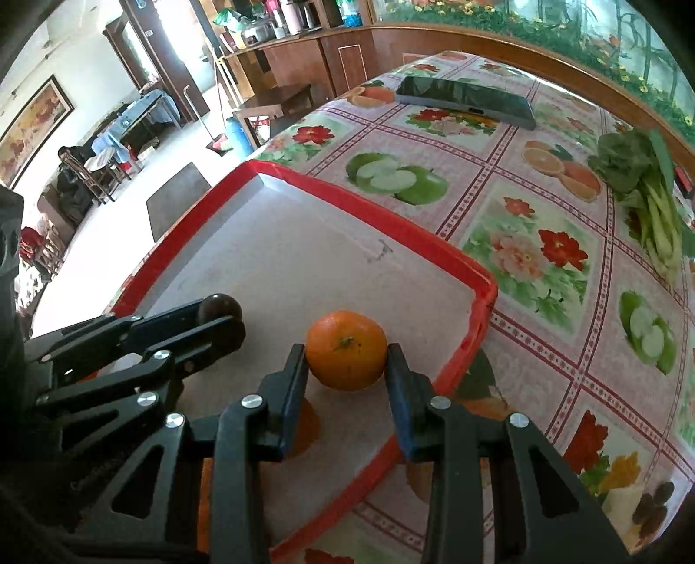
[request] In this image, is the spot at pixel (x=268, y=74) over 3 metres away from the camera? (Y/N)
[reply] N
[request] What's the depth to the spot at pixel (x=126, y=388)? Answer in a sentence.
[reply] From where the picture was taken, the spot at pixel (x=126, y=388) is about 0.066 metres away.
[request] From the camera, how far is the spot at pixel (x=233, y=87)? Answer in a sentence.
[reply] By my estimate, the spot at pixel (x=233, y=87) is 1.355 metres from the camera.
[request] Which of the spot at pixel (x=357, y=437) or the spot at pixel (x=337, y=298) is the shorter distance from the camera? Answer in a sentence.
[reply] In the depth comparison of the spot at pixel (x=357, y=437) and the spot at pixel (x=337, y=298), the closer one is the spot at pixel (x=357, y=437).
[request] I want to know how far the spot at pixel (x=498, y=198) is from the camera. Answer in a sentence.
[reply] The camera depth at the spot at pixel (x=498, y=198) is 0.162 metres.
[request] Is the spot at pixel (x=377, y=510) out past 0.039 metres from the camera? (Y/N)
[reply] Y
